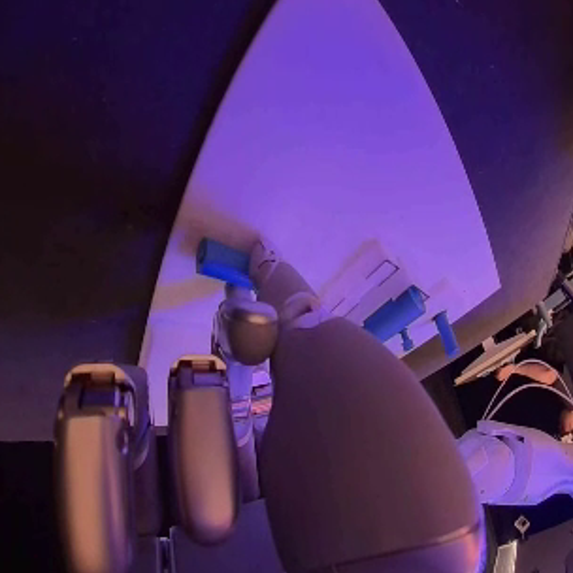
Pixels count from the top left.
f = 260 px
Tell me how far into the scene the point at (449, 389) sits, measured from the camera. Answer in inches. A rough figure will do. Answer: 73
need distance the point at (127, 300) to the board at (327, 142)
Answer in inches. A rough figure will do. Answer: 5
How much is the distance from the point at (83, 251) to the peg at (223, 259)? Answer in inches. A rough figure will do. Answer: 3
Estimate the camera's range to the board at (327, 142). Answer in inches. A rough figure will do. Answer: 4
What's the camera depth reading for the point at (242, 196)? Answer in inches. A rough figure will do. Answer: 4
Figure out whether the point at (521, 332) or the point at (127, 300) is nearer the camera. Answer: point at (127, 300)
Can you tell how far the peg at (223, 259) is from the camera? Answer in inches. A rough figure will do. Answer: 5
